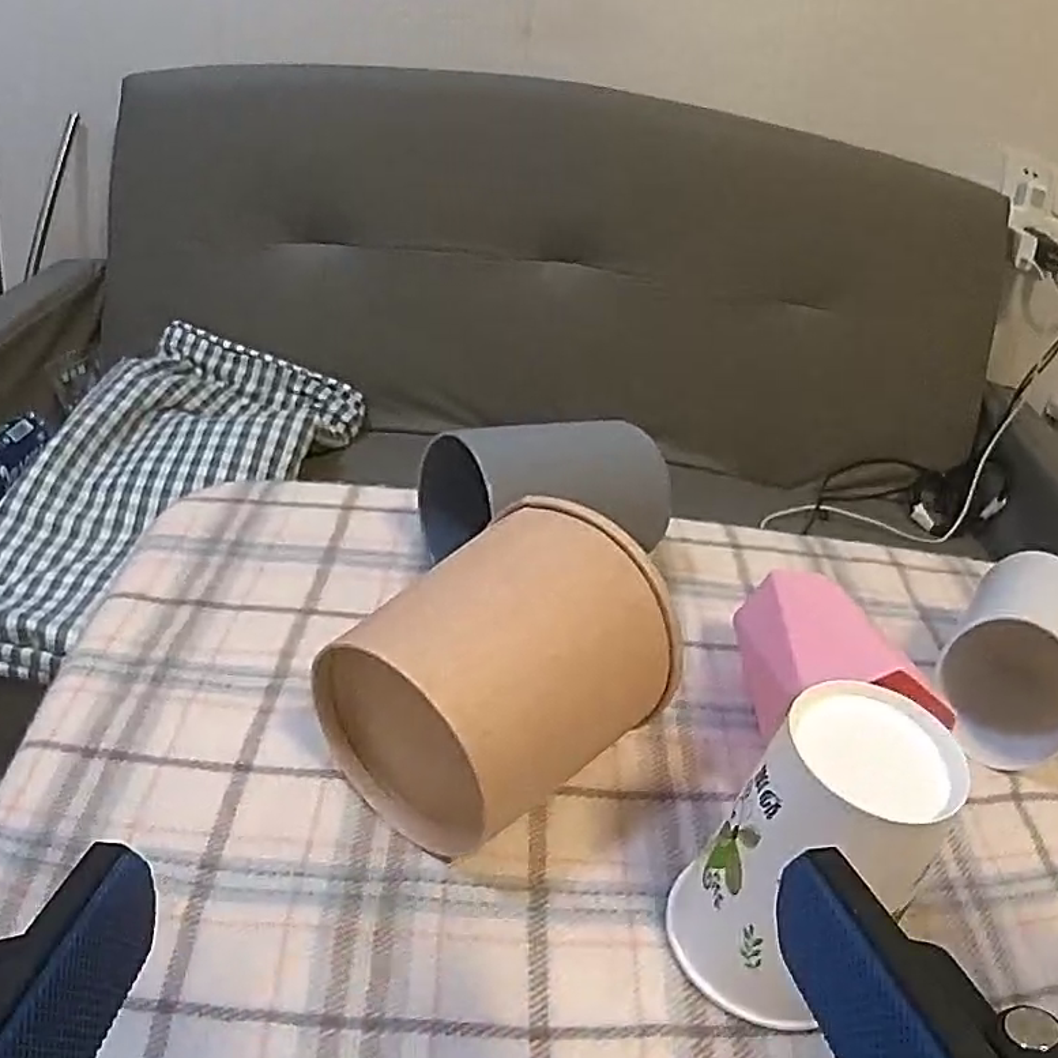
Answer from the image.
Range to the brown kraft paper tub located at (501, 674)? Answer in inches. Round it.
9 inches

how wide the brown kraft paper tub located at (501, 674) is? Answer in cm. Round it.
7 centimetres

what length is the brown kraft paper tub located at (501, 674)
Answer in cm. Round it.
12 centimetres

